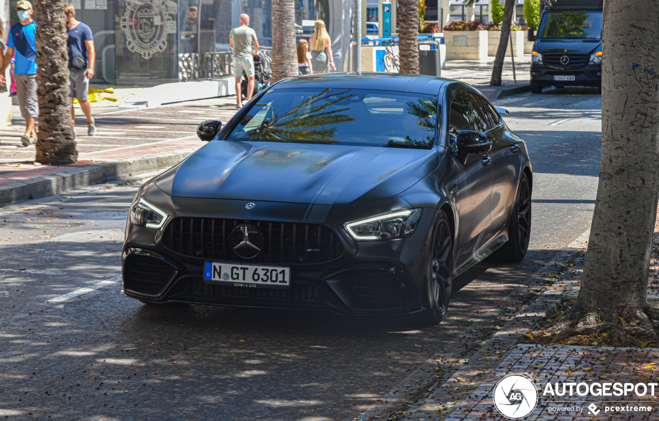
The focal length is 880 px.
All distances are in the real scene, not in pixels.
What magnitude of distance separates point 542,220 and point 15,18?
57.9ft

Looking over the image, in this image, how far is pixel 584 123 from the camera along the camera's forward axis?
19062 mm

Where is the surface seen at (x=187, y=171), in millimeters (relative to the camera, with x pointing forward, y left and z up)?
(5484, 881, 240)

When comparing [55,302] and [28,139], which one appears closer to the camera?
[55,302]

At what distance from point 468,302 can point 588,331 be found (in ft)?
4.37

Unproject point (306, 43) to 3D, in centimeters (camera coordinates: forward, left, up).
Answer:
(2153, 57, 406)

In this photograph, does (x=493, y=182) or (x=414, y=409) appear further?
(x=493, y=182)

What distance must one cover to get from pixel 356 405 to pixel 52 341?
1951 mm

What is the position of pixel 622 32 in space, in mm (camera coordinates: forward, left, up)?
(4887, -1620, 987)

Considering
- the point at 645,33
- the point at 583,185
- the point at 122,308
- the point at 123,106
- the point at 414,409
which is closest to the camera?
the point at 414,409

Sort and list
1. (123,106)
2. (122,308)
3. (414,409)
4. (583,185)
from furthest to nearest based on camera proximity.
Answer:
(123,106) > (583,185) > (122,308) > (414,409)

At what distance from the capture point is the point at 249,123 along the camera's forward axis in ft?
21.1

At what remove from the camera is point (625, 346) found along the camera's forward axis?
15.4ft

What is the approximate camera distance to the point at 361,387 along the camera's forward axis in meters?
4.43

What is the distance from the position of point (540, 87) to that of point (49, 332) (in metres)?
24.4

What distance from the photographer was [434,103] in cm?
630

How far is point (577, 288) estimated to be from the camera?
19.7 ft

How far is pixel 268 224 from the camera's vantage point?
16.1 ft

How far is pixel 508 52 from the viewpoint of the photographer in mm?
50688

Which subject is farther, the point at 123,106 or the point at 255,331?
the point at 123,106

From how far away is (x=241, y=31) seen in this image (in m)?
19.7

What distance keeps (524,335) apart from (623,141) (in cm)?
122

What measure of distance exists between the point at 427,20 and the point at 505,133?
57581 mm
